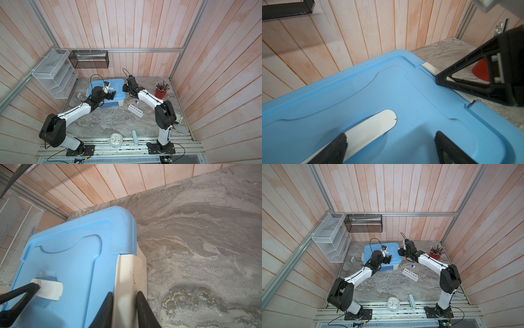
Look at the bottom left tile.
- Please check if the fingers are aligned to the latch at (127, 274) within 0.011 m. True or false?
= False.
